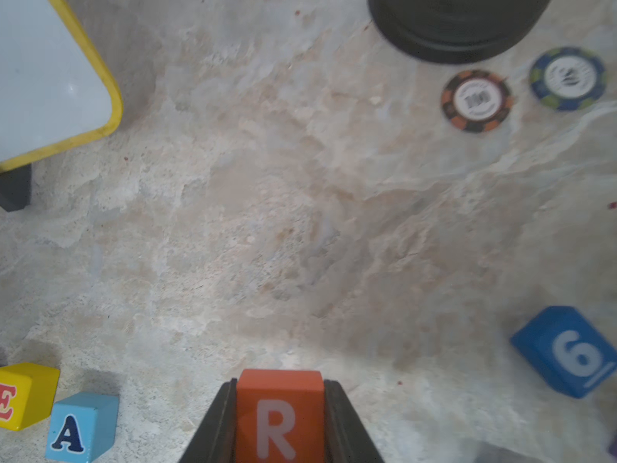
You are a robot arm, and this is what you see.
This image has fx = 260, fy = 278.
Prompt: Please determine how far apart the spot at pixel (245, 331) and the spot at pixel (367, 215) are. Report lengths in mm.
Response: 108 millimeters

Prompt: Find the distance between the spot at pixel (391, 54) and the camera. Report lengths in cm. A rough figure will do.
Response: 20 centimeters

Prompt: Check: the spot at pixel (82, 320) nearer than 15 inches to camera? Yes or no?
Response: Yes

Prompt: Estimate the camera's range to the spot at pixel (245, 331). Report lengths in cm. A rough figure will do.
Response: 16 centimeters

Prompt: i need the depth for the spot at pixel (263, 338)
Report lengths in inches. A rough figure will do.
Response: 6 inches

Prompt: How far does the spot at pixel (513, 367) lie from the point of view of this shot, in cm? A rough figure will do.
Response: 16 centimeters

